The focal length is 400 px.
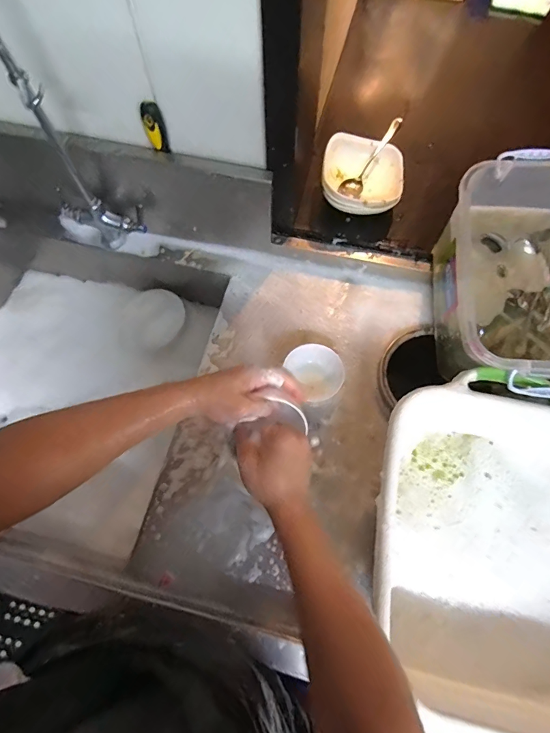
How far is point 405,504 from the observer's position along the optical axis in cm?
58.9

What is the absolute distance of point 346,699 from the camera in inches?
13.55

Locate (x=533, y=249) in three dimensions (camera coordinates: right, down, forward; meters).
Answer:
(0.422, -0.190, 0.644)

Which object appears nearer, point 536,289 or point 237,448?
point 237,448

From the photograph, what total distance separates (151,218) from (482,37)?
45.61 inches

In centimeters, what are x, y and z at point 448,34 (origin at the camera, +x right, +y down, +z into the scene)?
(52.8, -100.9, 120.2)

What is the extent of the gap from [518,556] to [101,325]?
931 mm

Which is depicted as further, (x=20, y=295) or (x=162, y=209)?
(x=20, y=295)

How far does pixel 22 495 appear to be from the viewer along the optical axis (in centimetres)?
39.4

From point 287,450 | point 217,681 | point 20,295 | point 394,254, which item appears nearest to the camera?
point 217,681

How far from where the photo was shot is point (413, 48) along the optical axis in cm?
124.5

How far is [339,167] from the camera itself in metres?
0.796

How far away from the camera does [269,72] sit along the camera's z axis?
531mm

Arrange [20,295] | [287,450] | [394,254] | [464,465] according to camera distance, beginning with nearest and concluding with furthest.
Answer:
[287,450]
[464,465]
[394,254]
[20,295]

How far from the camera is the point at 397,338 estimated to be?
746 mm

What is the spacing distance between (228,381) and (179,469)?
248 millimetres

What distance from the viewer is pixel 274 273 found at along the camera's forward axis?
2.675ft

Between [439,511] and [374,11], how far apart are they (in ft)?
4.603

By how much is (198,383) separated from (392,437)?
0.262 metres

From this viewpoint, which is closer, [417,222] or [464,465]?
[464,465]

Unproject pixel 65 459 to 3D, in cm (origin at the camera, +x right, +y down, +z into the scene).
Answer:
(-21.9, 9.7, 41.3)

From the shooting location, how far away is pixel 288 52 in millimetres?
511

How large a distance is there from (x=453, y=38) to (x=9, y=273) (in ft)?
4.727
